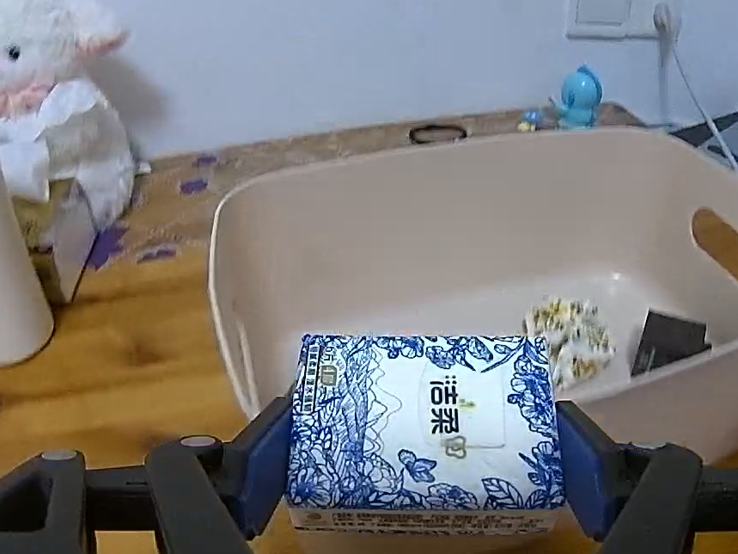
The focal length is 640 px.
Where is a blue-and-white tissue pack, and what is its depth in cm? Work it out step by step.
Pixel: (425, 429)
Opposite edges: (423, 336), (426, 536)
Apparent size = √((426 - 423)² + (536 - 336)²) = 200 px
Physical size ≈ 4.6 cm
Distance = focal length × physical size / apparent size = 640 × 4.6 / 200 = 14.7 cm
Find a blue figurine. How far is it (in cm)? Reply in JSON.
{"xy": [579, 97], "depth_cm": 67.0}
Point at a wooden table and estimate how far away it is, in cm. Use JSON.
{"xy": [82, 335], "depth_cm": 40.2}
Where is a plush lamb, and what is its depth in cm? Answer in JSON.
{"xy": [51, 97], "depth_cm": 44.8}
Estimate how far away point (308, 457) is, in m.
0.130
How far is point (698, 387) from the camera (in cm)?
23.5
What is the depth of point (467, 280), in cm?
42.1
